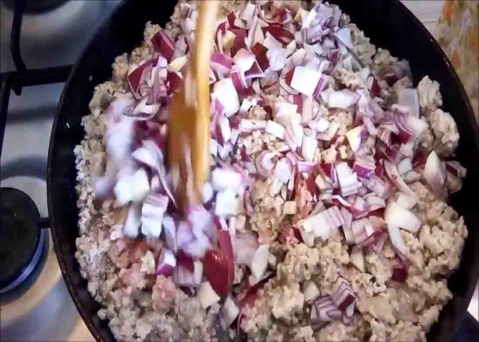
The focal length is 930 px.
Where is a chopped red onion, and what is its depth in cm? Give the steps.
Location: (227, 251)
Endpoints: (221, 229), (234, 280)
Size in the image = √((234 − 221)² + (280 − 229)²) = 53 px
Actual size ≈ 3.3 cm
Depth = focal length × actual size / size in the image = 930 × 3.3 / 53 = 57.9 cm
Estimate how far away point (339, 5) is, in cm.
68.5
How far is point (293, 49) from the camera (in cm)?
65.4
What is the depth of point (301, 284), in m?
0.592
